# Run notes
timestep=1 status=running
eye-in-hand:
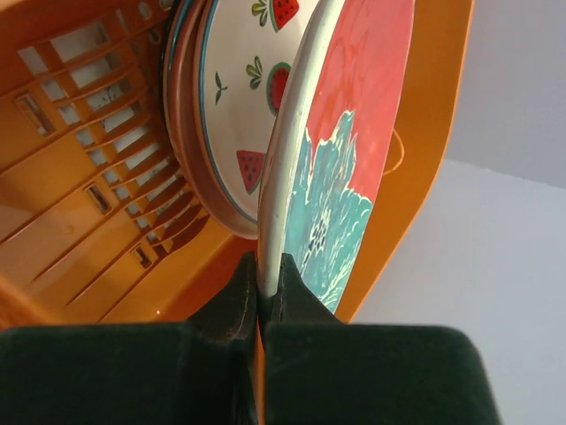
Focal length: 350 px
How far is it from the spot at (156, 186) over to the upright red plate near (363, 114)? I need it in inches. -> about 6.3 inches
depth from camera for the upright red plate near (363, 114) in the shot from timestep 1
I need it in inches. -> about 8.5 inches
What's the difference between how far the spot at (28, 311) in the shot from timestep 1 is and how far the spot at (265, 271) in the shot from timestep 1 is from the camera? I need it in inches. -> about 4.3 inches
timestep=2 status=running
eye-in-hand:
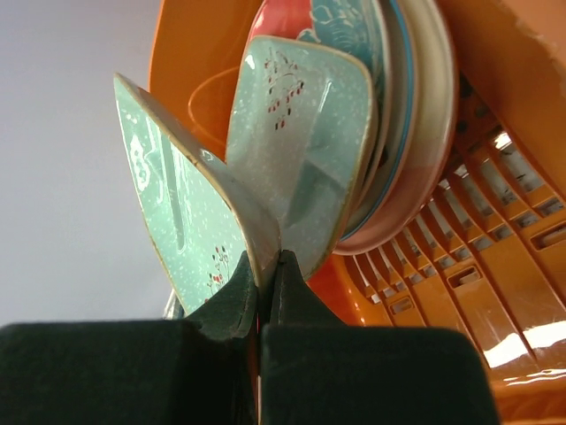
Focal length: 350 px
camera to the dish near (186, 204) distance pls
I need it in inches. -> about 7.8 inches
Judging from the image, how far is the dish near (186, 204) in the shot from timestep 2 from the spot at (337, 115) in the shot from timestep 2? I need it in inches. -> about 4.0 inches
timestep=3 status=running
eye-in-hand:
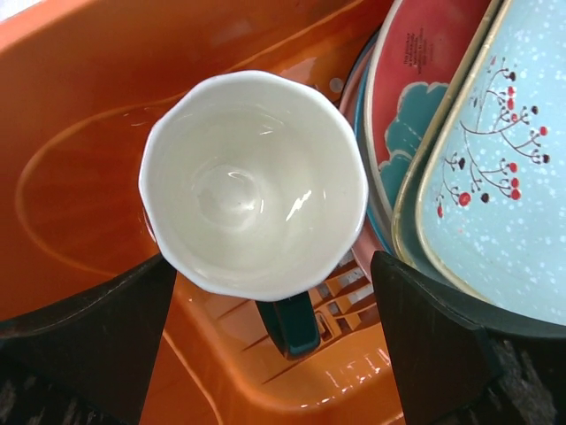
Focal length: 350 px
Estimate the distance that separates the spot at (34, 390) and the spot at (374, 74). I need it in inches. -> about 6.3 inches
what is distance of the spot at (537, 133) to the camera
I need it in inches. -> about 5.8 inches
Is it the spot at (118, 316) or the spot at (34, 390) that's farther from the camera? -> the spot at (118, 316)
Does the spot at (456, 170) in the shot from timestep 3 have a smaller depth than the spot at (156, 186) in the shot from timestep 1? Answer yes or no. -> yes
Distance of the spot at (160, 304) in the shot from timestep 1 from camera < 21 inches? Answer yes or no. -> yes
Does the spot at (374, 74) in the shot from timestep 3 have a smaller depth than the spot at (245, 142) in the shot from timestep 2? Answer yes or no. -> yes
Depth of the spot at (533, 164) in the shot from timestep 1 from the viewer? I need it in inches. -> about 15.9 inches
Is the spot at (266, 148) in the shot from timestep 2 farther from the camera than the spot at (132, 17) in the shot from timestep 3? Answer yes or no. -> yes
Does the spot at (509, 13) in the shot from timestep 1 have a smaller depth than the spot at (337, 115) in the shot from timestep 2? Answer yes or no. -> no
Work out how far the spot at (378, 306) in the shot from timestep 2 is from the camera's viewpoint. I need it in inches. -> about 12.3 inches
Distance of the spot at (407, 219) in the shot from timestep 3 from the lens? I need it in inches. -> about 5.4 inches
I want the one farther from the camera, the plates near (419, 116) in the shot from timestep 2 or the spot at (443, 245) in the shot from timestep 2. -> the spot at (443, 245) in the shot from timestep 2
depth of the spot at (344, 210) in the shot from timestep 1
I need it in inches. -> about 9.4 inches
